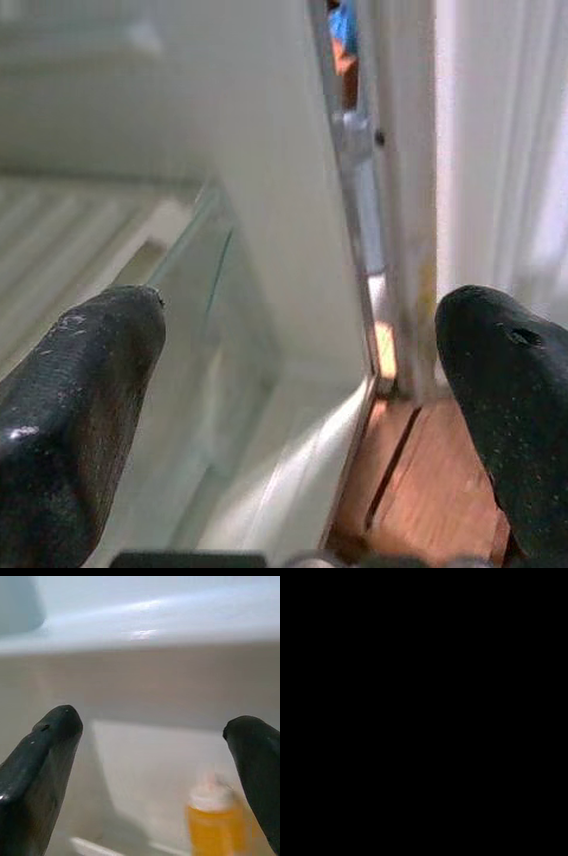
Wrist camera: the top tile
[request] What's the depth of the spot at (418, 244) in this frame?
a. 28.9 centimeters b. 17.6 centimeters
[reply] a
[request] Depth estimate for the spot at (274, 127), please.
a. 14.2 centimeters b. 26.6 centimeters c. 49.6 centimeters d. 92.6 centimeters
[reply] b
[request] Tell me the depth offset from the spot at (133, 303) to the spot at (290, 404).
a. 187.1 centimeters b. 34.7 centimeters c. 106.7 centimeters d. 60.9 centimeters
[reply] b
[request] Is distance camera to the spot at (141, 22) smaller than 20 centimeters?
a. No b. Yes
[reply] a
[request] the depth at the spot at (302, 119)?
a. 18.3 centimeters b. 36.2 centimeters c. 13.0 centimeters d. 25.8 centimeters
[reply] d
